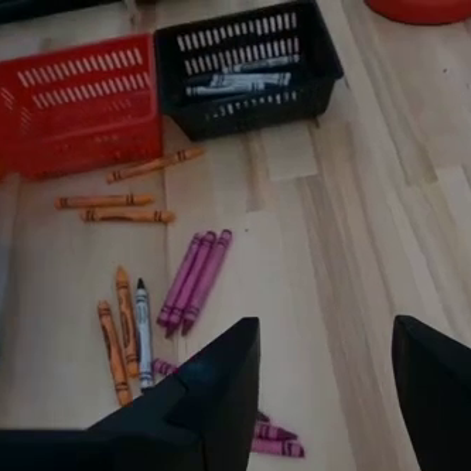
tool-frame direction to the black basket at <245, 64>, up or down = up
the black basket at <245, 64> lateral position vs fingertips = left by 0.05 m
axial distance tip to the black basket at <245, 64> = 0.40 m
